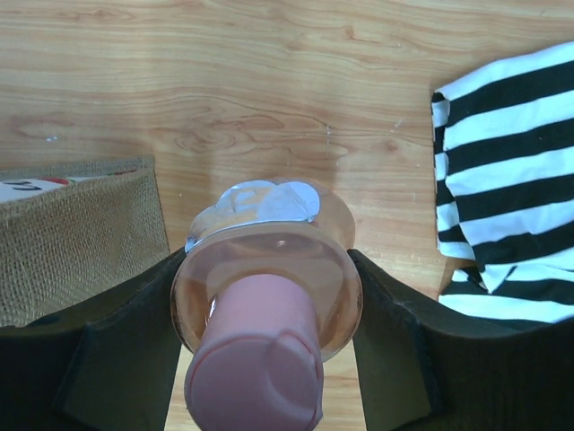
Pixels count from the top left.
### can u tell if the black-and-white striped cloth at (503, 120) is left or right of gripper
Confirmed: right.

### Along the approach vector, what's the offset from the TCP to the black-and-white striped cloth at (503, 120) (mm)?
121 mm along the approach axis.

